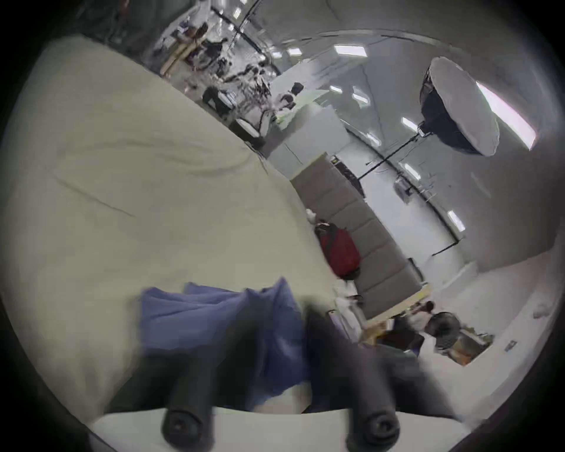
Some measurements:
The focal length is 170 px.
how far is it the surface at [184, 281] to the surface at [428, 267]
Somewhere around 6.29 meters.
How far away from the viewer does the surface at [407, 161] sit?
It's roughly 5.25 meters from the lens.
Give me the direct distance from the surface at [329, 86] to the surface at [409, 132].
It comes to 3.74 meters.
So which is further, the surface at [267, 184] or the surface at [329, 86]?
The surface at [329, 86] is further away.
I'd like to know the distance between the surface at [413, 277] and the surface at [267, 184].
0.88 meters
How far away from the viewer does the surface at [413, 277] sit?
I'd say 0.66 meters.
